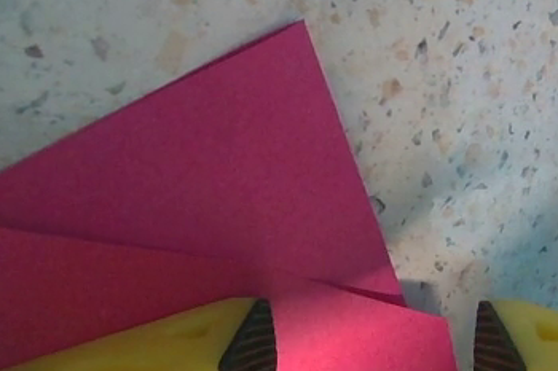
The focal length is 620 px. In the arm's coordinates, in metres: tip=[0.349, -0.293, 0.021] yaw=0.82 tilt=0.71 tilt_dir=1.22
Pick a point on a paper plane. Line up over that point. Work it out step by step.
Paper plane: pixel (172, 180)
Where the gripper would land: (340, 304)
Gap right in the picture ≈ -0.025 m
Gap up in the picture ≈ 0.026 m
Picture right, in the arm's axes = (cos(yaw), sin(yaw)) = (cos(0.82), sin(0.82)) = (0.682, 0.731)
Picture up, in the arm's axes = (-sin(yaw), cos(yaw)) = (-0.731, 0.682)
Move = gap right * picture right + gap up * picture up = -0.025 * (0.682, 0.731) + 0.026 * (-0.731, 0.682) = (-0.036, -0.001) m
New position = tip + move = (0.349, -0.293) + (-0.036, -0.001) = (0.313, -0.294) m
Length of the move = sqrt((-0.036)^2 + (-0.001)^2) = 0.036 m
Lined up before moving (within 0.02 m)? 0.036 >= 0.02, so no
